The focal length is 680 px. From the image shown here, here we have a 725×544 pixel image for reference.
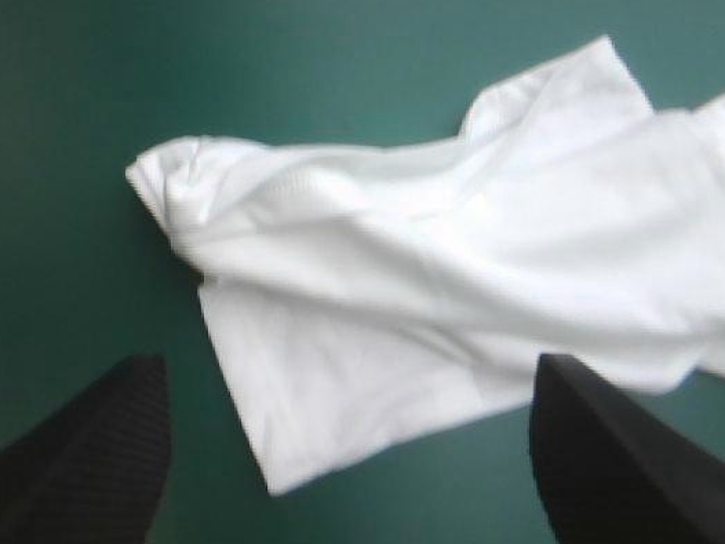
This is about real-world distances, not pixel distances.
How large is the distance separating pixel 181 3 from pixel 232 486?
0.24 m

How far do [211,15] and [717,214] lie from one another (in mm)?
269

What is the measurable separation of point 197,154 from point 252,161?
26 mm

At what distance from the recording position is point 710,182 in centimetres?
33.6

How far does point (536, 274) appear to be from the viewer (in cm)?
32.9

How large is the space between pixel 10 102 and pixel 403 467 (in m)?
0.26

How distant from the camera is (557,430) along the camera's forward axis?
4.31 inches

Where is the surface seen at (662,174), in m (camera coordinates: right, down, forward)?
(0.147, -0.048, 0.337)

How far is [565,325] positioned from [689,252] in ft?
0.23

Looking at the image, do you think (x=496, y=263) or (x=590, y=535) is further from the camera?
(x=496, y=263)

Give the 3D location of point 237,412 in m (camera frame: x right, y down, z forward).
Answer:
(-0.057, 0.064, 0.316)

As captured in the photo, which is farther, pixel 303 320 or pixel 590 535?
pixel 303 320

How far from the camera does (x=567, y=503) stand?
0.11 metres

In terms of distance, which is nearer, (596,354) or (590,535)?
(590,535)

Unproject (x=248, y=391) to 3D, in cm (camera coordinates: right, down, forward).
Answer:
(-5.2, 5.4, 31.5)

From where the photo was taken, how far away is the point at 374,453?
315mm

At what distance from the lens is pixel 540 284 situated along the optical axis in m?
0.33

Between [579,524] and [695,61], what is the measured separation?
318mm

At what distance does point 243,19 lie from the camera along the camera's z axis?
0.34m

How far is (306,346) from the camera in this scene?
0.32m

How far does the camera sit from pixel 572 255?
33.2 cm
